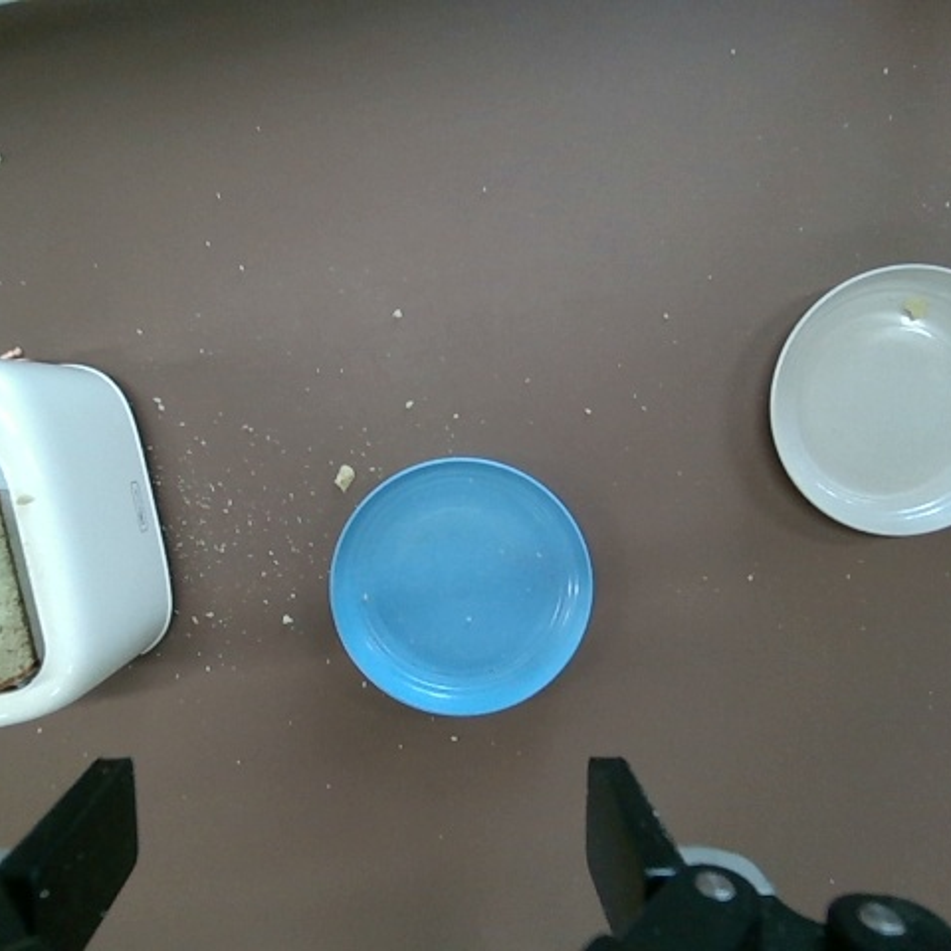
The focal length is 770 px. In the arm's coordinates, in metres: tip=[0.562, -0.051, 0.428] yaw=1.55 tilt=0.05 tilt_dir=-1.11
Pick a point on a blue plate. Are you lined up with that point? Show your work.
Blue plate: pixel (462, 583)
Spot straight below the gripper: (425, 504)
Offset right in the picture ≈ 0.028 m
Offset up in the picture ≈ -0.062 m
Picture right, in the arm's axes = (cos(yaw), sin(yaw)) = (cos(1.55), sin(1.55)) = (0.021, 1.000)
Picture up, in the arm's axes = (-sin(yaw), cos(yaw)) = (-1.000, 0.021)
Move = offset right · picture right + offset up · picture up = 0.028 · (0.021, 1.000) + (-0.062) · (-1.000, 0.021) = (0.063, 0.027) m
New position = tip + move = (0.562, -0.051) + (0.063, 0.027) = (0.625, -0.024) m
Distance to move = √(0.063² + 0.027²) = 0.069 m
Lined up (within 0.02 m)? 0.069 ≥ 0.02, so no
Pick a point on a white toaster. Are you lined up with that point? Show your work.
White toaster: pixel (68, 506)
Spot straight below the gripper: (425, 504)
Offset right in the picture ≈ -0.210 m
Offset up in the picture ≈ 0.019 m
Picture right, in the arm's axes = (cos(yaw), sin(yaw)) = (cos(1.55), sin(1.55)) = (0.021, 1.000)
Picture up, in the arm's axes = (-sin(yaw), cos(yaw)) = (-1.000, 0.021)
Move = offset right · picture right + offset up · picture up = -0.210 · (0.021, 1.000) + 0.019 · (-1.000, 0.021) = (-0.023, -0.210) m
New position = tip + move = (0.562, -0.051) + (-0.023, -0.210) = (0.539, -0.261) m
Distance to move = √((-0.023)² + (-0.210)²) = 0.211 m
Lined up (within 0.02 m)? 0.211 ≥ 0.02, so no
